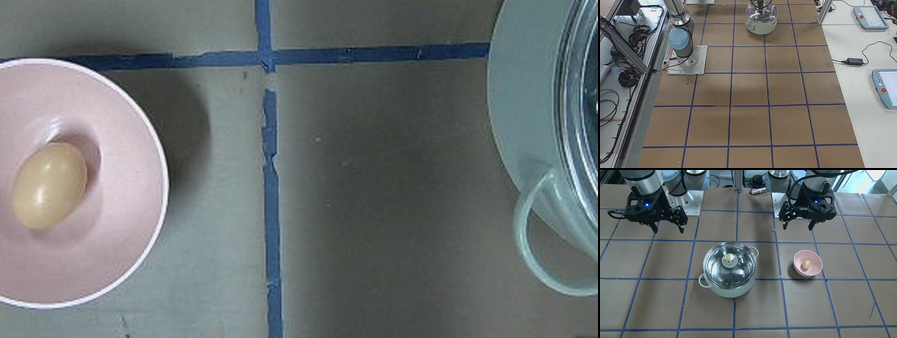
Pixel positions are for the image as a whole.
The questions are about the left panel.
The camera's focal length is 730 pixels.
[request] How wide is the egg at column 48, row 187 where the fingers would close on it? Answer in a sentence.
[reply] It's about 57 mm across.
